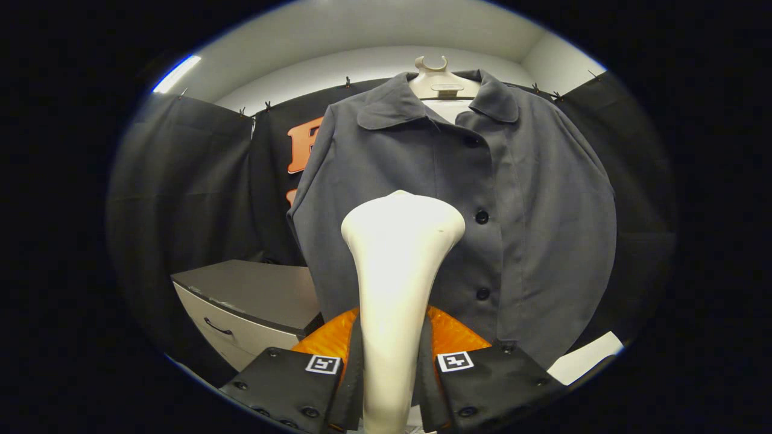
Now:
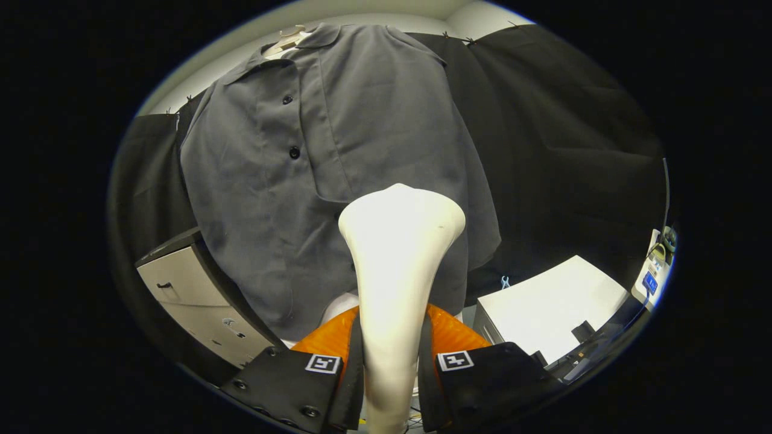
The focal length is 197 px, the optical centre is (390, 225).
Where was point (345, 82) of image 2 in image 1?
[544, 205]
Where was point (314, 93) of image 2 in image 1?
[516, 214]
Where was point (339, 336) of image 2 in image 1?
on the gripper
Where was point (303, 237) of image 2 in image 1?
hidden
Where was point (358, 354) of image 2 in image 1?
on the gripper
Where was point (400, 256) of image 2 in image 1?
moved
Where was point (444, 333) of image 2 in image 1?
on the gripper
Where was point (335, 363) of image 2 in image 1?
on the gripper
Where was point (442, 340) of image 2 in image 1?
on the gripper
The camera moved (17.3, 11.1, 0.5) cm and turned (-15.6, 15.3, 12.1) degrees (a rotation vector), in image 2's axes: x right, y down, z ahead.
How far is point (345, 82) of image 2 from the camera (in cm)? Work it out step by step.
Match in image 1: (544, 205)
Lens distortion: too large to triangulate
Depth ≈ 19.3 cm
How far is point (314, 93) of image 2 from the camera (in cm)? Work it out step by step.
Match in image 1: (516, 214)
Lens distortion: too large to triangulate
Depth ≈ 19.0 cm
